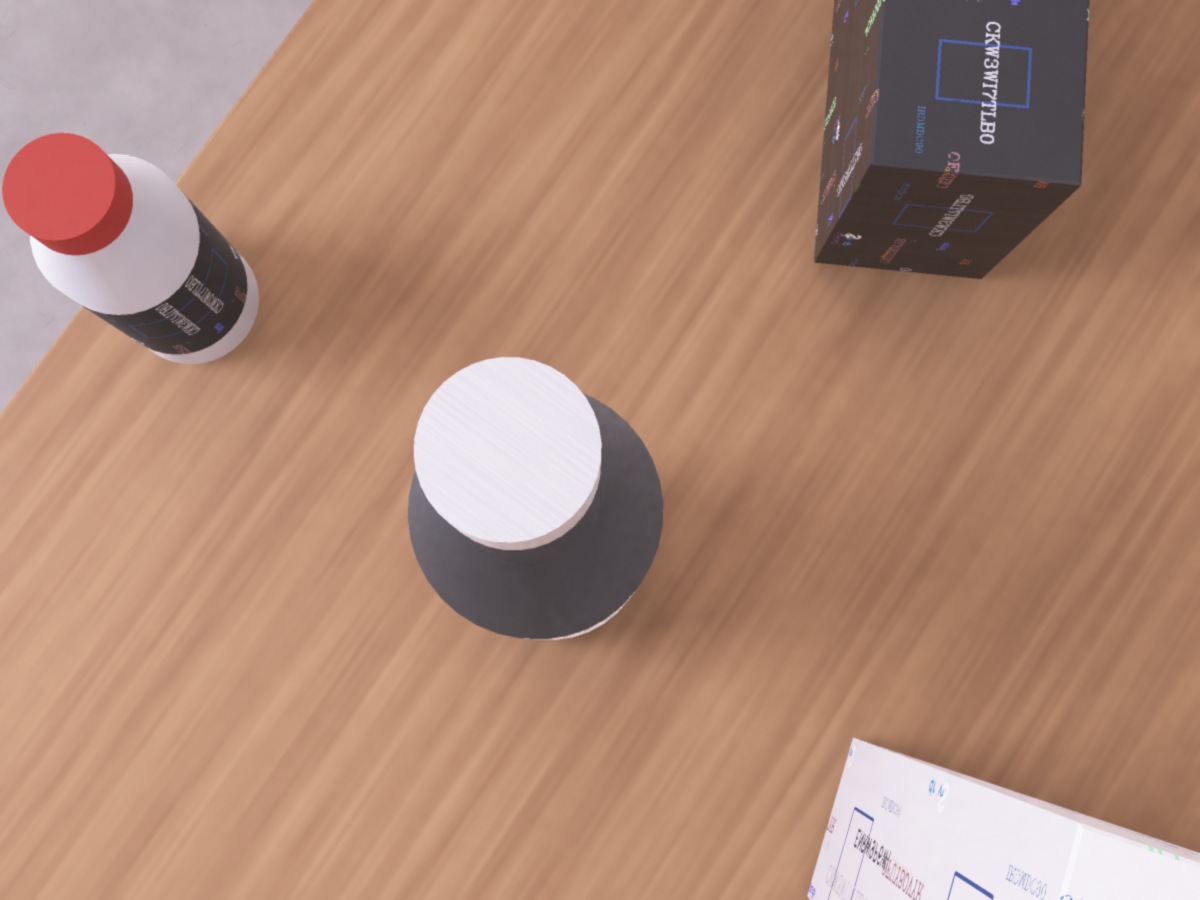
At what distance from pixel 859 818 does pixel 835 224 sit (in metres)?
0.187

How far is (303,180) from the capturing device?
17.54 inches

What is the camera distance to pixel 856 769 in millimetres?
397

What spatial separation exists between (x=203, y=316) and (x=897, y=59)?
0.228 metres

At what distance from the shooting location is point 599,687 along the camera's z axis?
1.373 feet

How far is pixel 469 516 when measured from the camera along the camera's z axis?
195 mm

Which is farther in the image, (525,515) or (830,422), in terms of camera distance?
(830,422)

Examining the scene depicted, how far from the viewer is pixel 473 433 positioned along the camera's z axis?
0.648 ft

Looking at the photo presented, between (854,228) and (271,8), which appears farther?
(271,8)

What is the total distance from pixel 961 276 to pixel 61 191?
294 mm

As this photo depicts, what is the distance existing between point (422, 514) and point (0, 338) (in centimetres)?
107.2

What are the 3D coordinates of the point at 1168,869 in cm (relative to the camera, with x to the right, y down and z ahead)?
(10.1, 7.5, 21.9)

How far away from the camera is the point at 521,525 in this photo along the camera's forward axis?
19.5 centimetres

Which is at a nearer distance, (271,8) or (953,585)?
(953,585)

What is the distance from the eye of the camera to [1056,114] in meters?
0.352

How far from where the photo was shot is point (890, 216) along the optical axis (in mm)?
388

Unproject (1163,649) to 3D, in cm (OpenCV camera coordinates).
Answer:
(19.2, 6.8, 42.1)
